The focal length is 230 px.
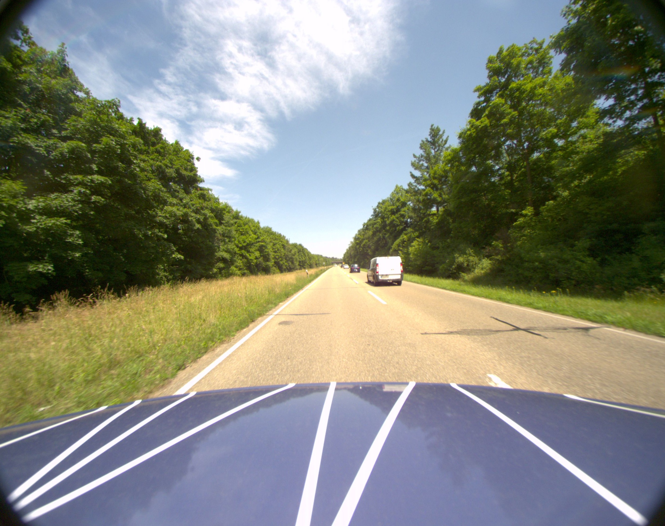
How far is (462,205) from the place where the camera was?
63.9 feet

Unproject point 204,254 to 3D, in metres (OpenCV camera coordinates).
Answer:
(-15.71, -1.28, 28.32)

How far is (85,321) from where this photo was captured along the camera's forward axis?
4484mm

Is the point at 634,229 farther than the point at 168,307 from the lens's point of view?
Yes

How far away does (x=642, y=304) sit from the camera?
23.6 ft

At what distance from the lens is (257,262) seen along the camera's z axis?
5108cm

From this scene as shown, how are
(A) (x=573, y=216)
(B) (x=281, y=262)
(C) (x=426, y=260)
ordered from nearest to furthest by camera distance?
(A) (x=573, y=216) < (C) (x=426, y=260) < (B) (x=281, y=262)

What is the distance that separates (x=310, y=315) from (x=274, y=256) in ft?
201

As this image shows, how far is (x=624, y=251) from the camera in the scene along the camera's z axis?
33.0ft

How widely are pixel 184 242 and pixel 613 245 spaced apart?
97.8 feet

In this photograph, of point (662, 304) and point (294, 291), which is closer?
point (662, 304)

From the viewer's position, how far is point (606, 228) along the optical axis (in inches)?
391

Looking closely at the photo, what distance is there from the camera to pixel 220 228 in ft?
96.2

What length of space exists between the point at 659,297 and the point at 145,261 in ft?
87.4

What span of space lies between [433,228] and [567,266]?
20.8 m

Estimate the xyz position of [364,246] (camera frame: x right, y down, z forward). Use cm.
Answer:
(972, -598, 7377)

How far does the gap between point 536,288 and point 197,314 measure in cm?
1468

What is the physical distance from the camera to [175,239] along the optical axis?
2271cm

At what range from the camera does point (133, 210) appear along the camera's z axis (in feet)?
48.0

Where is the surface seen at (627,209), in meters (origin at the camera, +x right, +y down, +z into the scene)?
(12.31, -2.34, 9.79)

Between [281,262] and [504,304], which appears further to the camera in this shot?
[281,262]

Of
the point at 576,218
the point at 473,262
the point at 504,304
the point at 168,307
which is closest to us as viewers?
the point at 168,307

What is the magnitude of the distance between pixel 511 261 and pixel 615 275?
19.2 ft
